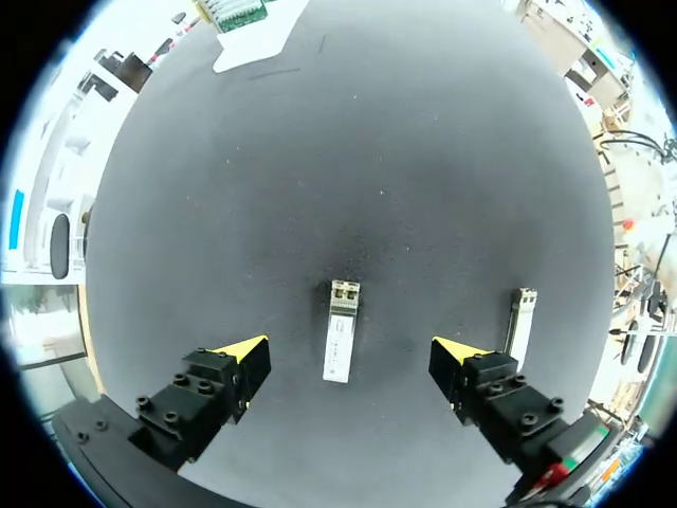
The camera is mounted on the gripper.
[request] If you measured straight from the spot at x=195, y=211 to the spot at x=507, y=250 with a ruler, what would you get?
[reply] 209 mm
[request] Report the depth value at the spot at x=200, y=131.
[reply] Roughly 135 mm.
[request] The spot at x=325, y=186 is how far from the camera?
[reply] The depth is 122 mm.
